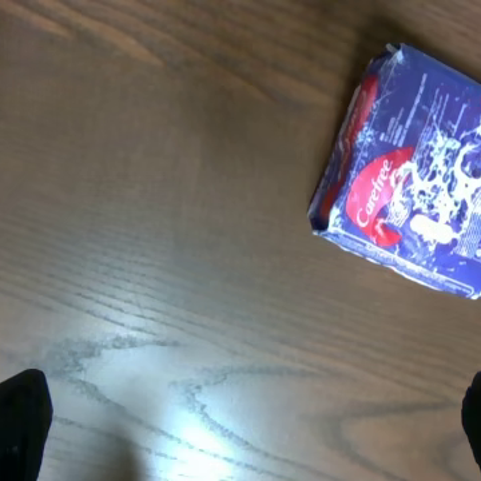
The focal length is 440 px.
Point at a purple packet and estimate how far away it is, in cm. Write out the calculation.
Location: (417, 199)
Edges: (390, 268), (466, 78)
Size in pixels = sqrt((466 - 390)^2 + (268 - 78)^2) = 205 px
Real size ≈ 12.5 cm
Distance = focal length * real size / size in pixels = 440 * 12.5 / 205 = 26.8 cm
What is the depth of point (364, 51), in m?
0.31
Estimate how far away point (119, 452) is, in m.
0.32
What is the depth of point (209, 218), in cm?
30.7
